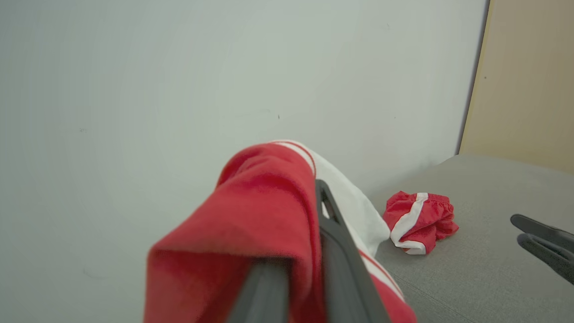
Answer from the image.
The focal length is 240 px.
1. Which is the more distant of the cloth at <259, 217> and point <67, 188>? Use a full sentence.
Comparing the cloth at <259, 217> with point <67, 188>, the object at greater depth is point <67, 188>.
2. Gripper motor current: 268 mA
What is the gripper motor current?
268 mA
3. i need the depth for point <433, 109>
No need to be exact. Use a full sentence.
The camera is separated from point <433, 109> by 1.12 m.
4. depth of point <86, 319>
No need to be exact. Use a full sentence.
Point <86, 319> appears at a camera distance of 0.42 m.
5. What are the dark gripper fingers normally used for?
Grasping and holding objects
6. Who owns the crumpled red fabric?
Can't tell from the photo.
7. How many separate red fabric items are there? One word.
Two
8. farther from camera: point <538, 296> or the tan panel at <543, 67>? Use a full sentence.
Of the two, point <538, 296> and the tan panel at <543, 67>, the farther is the tan panel at <543, 67>.
